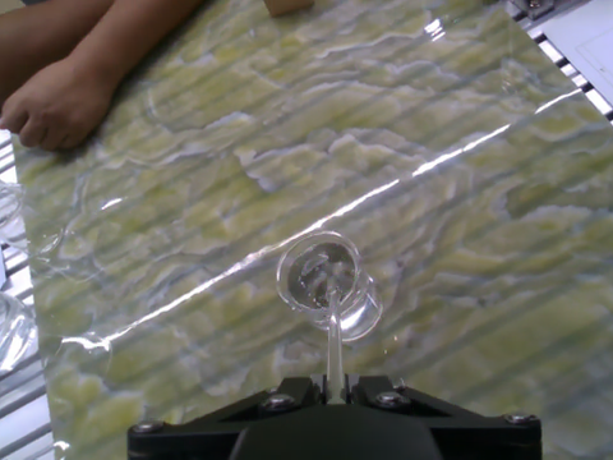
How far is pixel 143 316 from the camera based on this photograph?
59.6 cm

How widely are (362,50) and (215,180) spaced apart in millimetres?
224

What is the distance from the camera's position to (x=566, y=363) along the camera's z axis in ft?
1.452

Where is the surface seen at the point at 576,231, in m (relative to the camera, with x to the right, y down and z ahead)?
(0.233, 0.002, 0.485)

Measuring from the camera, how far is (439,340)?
19.06 inches

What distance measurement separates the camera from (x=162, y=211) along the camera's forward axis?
0.650 m

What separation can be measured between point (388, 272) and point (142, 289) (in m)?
0.260

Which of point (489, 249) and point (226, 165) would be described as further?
point (226, 165)

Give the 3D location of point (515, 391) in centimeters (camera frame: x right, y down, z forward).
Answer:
(16.4, 12.7, 44.6)

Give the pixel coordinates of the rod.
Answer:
(333, 339)

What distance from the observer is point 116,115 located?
2.441 ft

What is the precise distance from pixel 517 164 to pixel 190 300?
345 mm

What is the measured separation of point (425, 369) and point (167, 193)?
1.148 ft

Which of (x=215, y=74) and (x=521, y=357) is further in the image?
(x=215, y=74)

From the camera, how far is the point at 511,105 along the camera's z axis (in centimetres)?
56.2

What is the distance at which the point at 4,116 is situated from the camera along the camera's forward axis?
711 mm

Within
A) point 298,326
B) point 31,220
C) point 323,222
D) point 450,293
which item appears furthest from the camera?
point 31,220

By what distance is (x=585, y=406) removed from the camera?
1.394 feet
